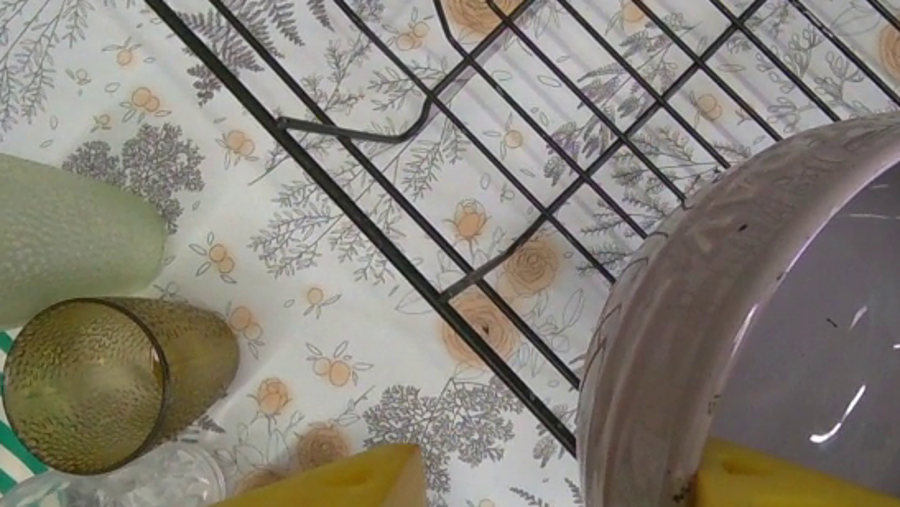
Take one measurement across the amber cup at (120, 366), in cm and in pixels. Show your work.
True span: about 6.9 cm
Edge pixels: (120, 298), (120, 466)
Apparent span = 466 - 298 = 168 px
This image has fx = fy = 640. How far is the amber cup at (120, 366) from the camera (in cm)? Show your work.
Distance from the camera = focal length * true span / apparent span = 640 * 6.9 / 168 = 26.3 cm
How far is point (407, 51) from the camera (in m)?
0.34
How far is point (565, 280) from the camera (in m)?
0.33
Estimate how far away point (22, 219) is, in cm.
24.2
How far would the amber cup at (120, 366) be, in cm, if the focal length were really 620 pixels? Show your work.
Distance from the camera = focal length * true span / apparent span = 620 * 6.9 / 168 = 25.5 cm
